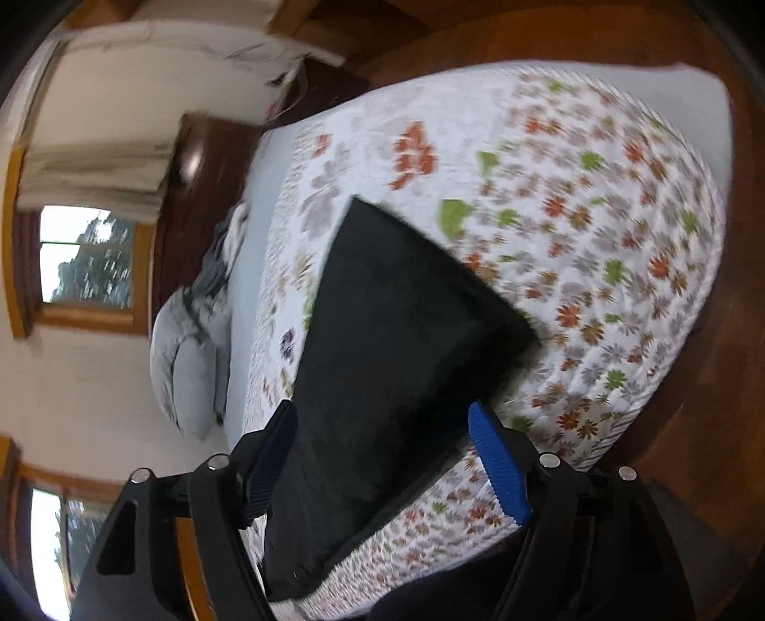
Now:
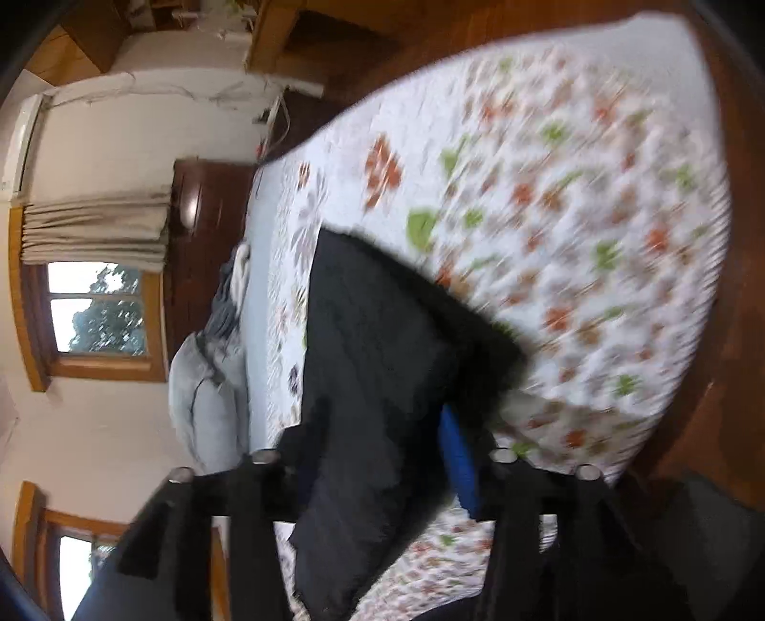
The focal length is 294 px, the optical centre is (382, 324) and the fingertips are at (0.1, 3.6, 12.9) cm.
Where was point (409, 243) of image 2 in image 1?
[438, 227]
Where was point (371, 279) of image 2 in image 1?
[402, 257]
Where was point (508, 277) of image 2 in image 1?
[531, 274]
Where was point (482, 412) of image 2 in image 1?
[492, 384]
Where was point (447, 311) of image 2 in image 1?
[477, 293]
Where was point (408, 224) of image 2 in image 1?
[439, 210]
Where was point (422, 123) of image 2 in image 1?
[462, 121]
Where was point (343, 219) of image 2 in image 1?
[366, 193]
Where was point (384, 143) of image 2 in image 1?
[419, 130]
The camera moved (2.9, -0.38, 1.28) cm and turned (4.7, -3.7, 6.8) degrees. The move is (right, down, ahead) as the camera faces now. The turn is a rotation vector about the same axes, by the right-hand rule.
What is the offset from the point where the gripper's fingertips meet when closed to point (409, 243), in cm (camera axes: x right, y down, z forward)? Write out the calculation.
In image 1: (438, 227)
Lens distortion: small
Corrected for the turn = (438, 227) rotated by (-4.7, 3.7, -6.8) degrees = (446, 245)
Shift in x = 446 − 409 = 37 px
Pixels from centre = 446 − 382 = 64 px
Depth = (focal length × move right − pixels from centre × move ahead) ÷ shift = (294 × 2.9 − 64 × 1.28) ÷ 37 = (852.6 − 81.92) ÷ 37 = 770.68 ÷ 37 = 20.8 cm
Right of the camera ≈ 1.9 cm
Down from the camera ≈ -5.9 cm
Offset = (right, down, depth) − fingertips = (1.9, -5.9, 20.8) − (0.1, 3.6, 12.9) = (1.8, -9.5, 7.9) cm
Between the fingers? no
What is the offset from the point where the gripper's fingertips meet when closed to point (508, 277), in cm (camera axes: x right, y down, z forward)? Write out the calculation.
In image 1: (531, 274)
Lens distortion: too large to triangulate
Estimated depth ≈ 13.7 cm
Right of the camera ≈ 6.3 cm
Down from the camera ≈ -2.3 cm
Offset = (right, down, depth) − fingertips = (6.3, -2.3, 13.7) − (0.1, 3.6, 12.9) = (6.2, -5.9, 0.8) cm
Between the fingers? no
